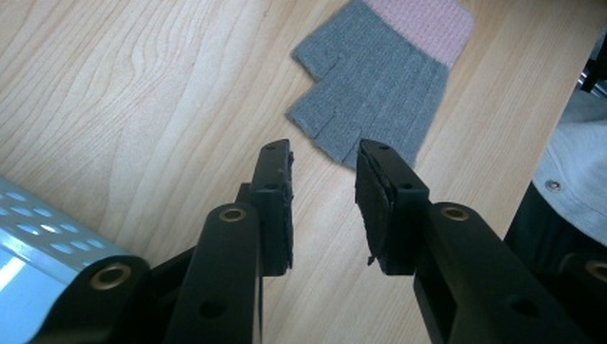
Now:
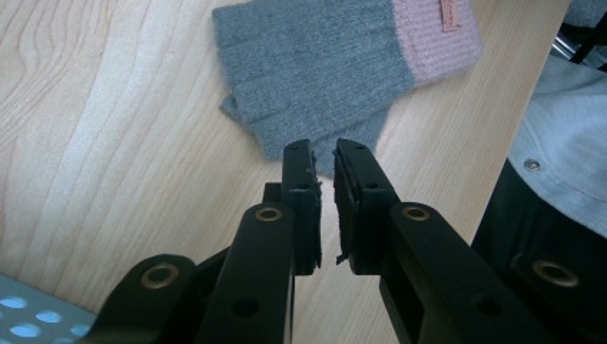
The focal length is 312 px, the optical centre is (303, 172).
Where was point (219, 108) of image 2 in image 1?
[285, 115]
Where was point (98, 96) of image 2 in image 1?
[187, 98]
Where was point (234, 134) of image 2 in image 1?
[295, 137]
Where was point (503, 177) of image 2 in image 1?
[527, 194]
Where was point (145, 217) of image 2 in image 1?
[218, 202]
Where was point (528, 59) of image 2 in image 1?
[555, 90]
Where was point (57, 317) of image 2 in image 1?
hidden
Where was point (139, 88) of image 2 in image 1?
[221, 94]
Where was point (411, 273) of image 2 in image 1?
on the gripper
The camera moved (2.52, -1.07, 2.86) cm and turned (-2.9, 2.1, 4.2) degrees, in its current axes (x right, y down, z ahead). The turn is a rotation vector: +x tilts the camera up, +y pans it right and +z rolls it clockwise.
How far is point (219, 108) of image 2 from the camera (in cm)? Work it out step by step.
Match in image 1: (285, 115)
Lens distortion: small
Corrected for the turn = (285, 115) rotated by (2.9, -2.1, -4.2) degrees = (268, 100)
Parallax in x = 268 − 219 = 49 px
Pixels from centre = 268 − 303 = -35 px
Depth = (focal length × move right − pixels from centre × move ahead) ÷ parallax = (312 × 2.52 − (-35) × 2.86) ÷ 49 = (786.24 − (-100.1)) ÷ 49 = 886.34 ÷ 49 = 18.1 cm
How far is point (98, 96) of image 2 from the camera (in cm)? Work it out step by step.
Match in image 1: (187, 98)
Lens distortion: small
Corrected for the turn = (187, 98) rotated by (2.9, -2.1, -4.2) degrees = (166, 89)
Parallax in x = 166 − 98 = 68 px
Pixels from centre = 166 − 303 = -137 px
Depth = (focal length × move right − pixels from centre × move ahead) ÷ parallax = (312 × 2.52 − (-137) × 2.86) ÷ 68 = (786.24 − (-391.82)) ÷ 68 = 1178.06 ÷ 68 = 17.3 cm
